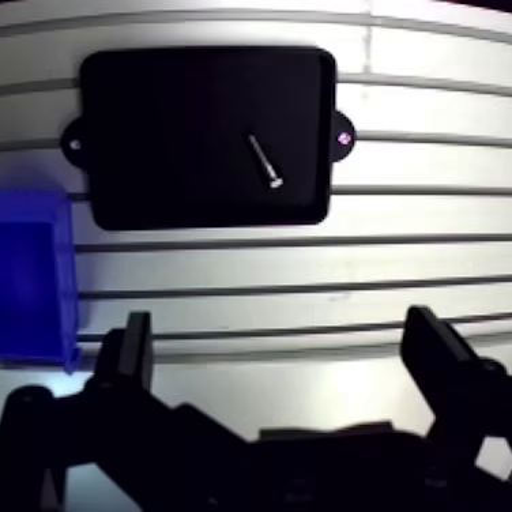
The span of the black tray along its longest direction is 24.3 cm.
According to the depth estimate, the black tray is 41.3 cm from the camera.
